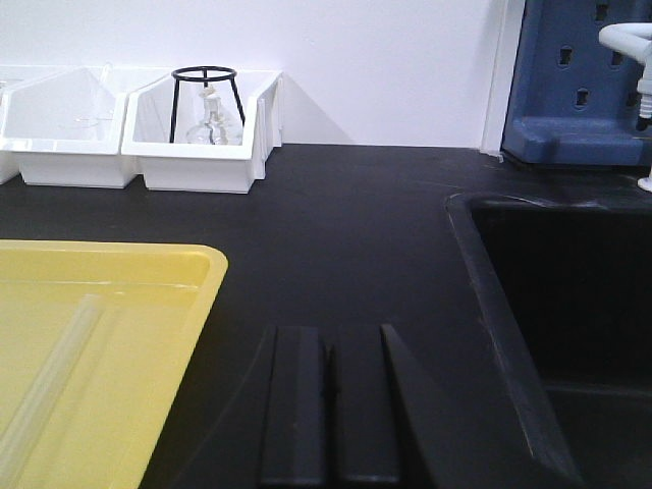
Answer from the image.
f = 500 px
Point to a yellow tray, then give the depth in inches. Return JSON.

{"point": [92, 305], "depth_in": 16.5}

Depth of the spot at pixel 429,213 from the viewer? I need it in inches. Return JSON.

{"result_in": 23.0}

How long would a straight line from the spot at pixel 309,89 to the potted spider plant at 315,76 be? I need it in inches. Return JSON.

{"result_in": null}

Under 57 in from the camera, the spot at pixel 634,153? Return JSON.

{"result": true}

